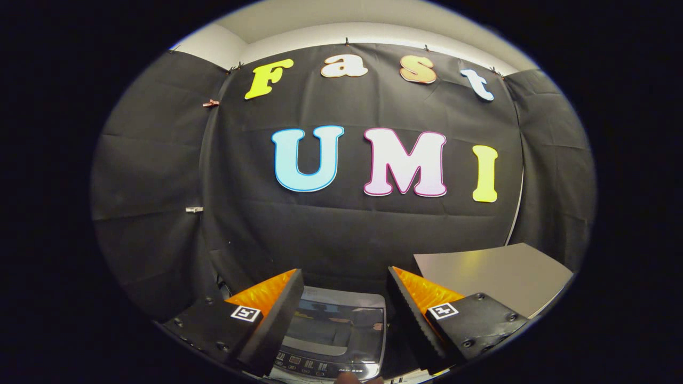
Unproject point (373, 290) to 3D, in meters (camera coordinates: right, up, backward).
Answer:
(0.128, -0.511, -0.737)

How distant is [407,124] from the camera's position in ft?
2.21

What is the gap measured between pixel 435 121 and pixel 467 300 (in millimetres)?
832

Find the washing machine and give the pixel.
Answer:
(333, 333)

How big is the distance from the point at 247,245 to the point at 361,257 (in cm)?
58.4

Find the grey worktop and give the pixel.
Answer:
(495, 272)

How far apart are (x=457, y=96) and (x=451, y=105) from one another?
97 millimetres

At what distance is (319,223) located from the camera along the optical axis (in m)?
0.73

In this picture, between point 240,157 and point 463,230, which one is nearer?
point 463,230

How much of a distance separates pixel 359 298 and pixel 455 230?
559 mm

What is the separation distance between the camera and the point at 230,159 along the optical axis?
2.482 ft

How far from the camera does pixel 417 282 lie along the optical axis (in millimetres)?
111

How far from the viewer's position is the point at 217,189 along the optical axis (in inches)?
30.58

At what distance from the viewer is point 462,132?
2.106 feet

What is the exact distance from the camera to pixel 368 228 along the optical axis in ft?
2.34

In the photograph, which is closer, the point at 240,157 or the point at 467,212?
the point at 467,212

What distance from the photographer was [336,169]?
27.99 inches

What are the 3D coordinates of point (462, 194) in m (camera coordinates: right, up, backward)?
(0.518, 0.026, -0.664)
